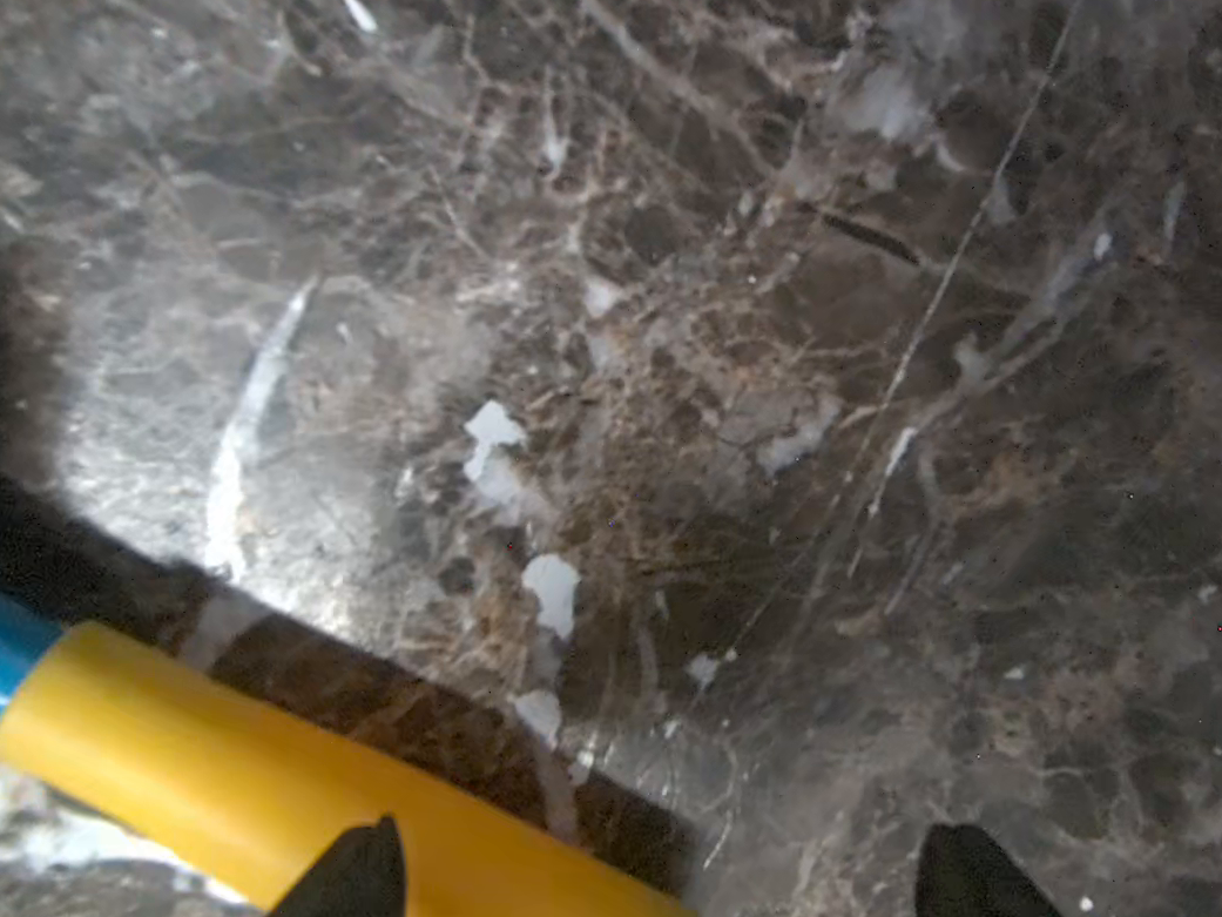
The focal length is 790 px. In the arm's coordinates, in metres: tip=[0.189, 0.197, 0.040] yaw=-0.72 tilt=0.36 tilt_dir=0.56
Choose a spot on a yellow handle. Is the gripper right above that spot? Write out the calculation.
Yellow handle: at (339, 798)
Spot straight below the gripper: (633, 708)
Error right in the image ~ -0.042 m
Error up in the image ~ -0.001 m
Image right, in the arm's axes = (cos(yaw), sin(yaw)) = (cos(-0.72), sin(-0.72)) = (0.752, -0.659)
Image up, in the arm's axes = (-sin(yaw), cos(yaw)) = (0.659, 0.752)
Move = error right * image right + error up * image up = -0.042 * (0.752, -0.659) + (-0.001) * (0.659, 0.752) = (-0.032, 0.027) m
New position = tip + move = (0.189, 0.197) + (-0.032, 0.027) = (0.157, 0.224) m
Length of the move = sqrt((-0.032)**2 + 0.027**2) = 0.042 m
Lined up (within 0.02 m)? 0.042 >= 0.02, so no
